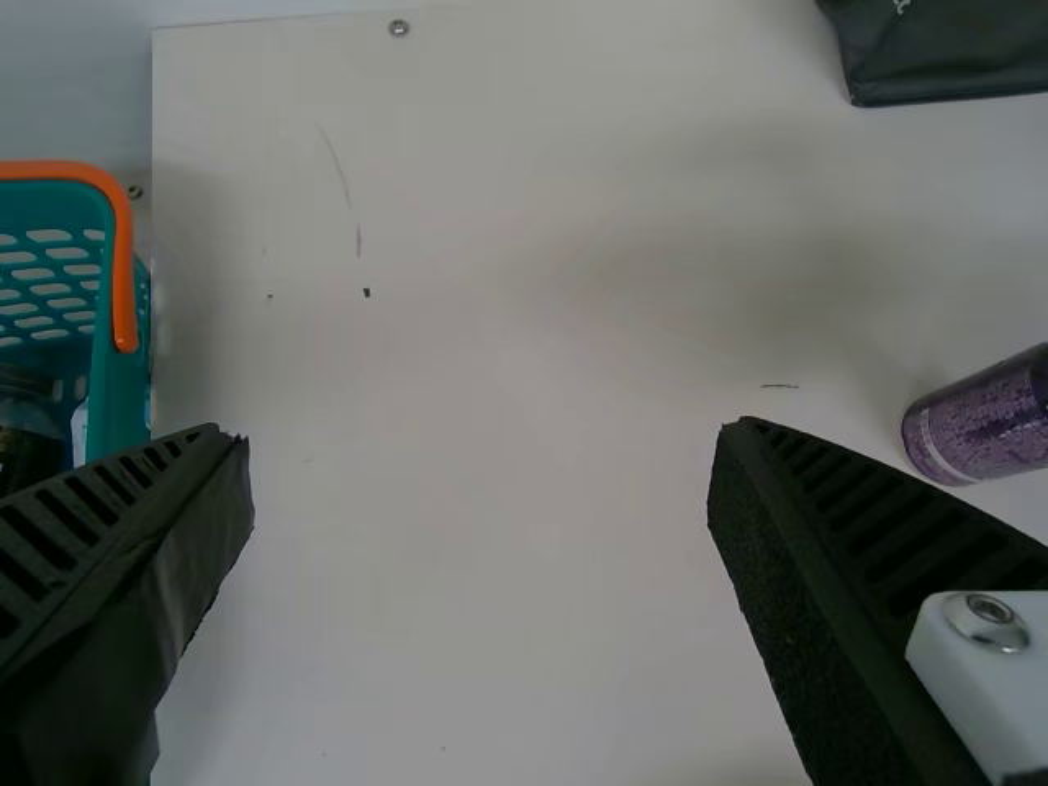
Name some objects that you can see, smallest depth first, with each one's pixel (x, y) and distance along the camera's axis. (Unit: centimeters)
1. purple glitter cup: [991, 423]; 31.9 cm
2. black pouch: [891, 51]; 41.8 cm
3. dark bottle: [31, 446]; 44.2 cm
4. teal plastic basket: [66, 315]; 46.8 cm

